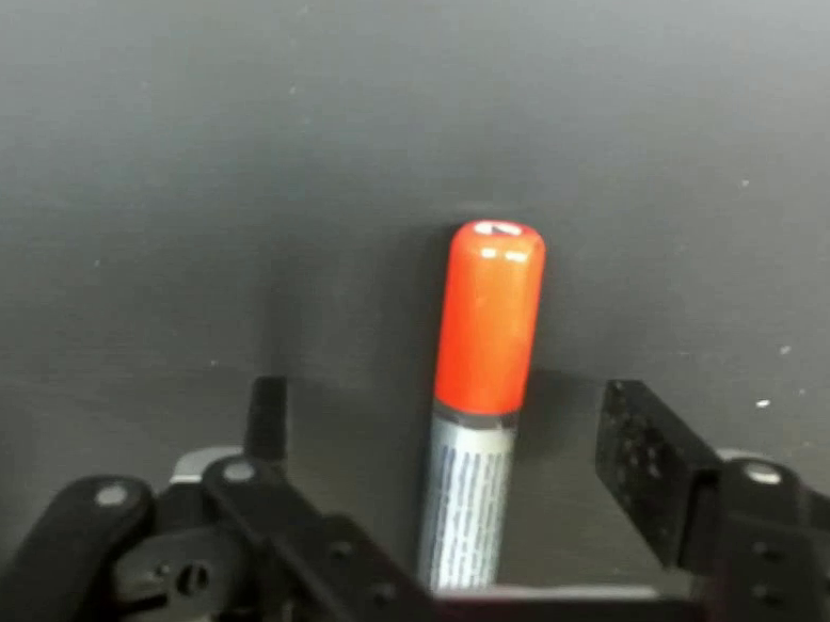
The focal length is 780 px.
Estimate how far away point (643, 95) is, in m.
0.15
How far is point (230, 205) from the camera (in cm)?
15.9
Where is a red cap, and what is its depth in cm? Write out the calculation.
Position in the image: (497, 257)
Endpoints: (475, 413), (502, 221)
Apparent size = √((502 − 475)² + (413 − 221)²) = 194 px
Actual size ≈ 3.9 cm
Distance = focal length × actual size / apparent size = 780 × 3.9 / 194 = 15.7 cm
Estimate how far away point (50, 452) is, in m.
0.18
